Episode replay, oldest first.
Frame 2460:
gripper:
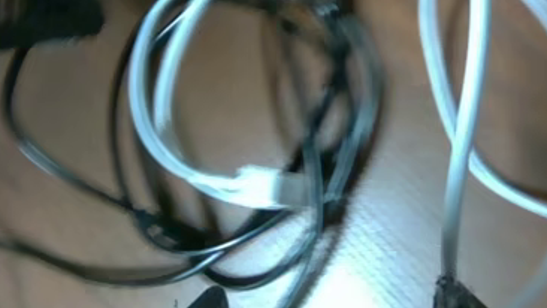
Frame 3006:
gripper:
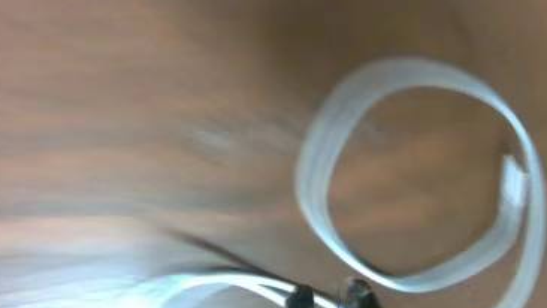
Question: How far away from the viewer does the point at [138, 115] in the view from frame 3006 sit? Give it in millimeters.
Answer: 197 mm.

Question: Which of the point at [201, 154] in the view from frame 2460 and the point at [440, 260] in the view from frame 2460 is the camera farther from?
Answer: The point at [201, 154] in the view from frame 2460.

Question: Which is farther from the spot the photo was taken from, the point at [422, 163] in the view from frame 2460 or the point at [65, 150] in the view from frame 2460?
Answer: The point at [65, 150] in the view from frame 2460.

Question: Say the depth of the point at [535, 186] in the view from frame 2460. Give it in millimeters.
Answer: 157 mm.

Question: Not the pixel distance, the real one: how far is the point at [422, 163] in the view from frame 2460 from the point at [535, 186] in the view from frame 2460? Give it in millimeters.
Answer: 40 mm.

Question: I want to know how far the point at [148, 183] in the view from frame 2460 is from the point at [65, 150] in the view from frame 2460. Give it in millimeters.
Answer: 62 mm.

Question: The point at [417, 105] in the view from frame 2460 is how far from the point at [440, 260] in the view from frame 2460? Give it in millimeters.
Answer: 58 mm.

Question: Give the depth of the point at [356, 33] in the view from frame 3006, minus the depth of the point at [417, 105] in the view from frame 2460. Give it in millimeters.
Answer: 29 mm.

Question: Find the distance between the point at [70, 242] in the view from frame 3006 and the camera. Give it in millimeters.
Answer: 198 mm.

